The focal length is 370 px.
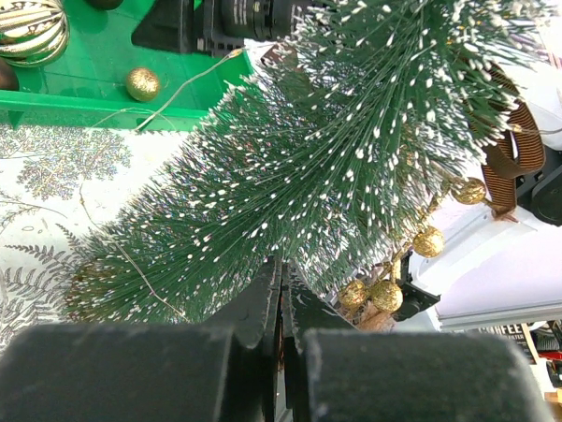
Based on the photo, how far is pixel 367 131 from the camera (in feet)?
0.469

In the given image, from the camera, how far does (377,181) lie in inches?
5.83

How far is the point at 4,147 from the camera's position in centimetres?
32.1

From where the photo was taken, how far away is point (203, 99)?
1.720 ft

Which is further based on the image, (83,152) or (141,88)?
(141,88)

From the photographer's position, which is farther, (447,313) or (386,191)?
(447,313)

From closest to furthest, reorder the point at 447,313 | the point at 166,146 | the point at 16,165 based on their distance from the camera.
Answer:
the point at 16,165 → the point at 166,146 → the point at 447,313

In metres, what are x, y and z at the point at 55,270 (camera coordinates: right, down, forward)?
(-0.198, 0.053, 0.319)

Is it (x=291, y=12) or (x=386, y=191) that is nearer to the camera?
(x=386, y=191)

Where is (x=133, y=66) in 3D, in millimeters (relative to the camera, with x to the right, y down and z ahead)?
(-183, -178, 452)

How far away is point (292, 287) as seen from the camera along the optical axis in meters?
0.109

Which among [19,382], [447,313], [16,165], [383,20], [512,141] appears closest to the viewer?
[19,382]

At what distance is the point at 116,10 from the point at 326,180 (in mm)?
454

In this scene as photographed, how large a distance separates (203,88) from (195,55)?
0.184 ft

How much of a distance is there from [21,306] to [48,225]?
0.072 m

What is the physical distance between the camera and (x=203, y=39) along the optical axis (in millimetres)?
363

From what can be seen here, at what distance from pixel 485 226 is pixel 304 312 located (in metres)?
0.428

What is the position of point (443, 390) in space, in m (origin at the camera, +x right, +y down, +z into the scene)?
(0.014, 0.015, 0.030)

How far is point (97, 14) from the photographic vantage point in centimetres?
43.8

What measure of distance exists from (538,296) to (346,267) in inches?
34.14

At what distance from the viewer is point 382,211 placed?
6.03 inches

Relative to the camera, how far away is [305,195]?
154mm

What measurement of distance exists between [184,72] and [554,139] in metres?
0.452
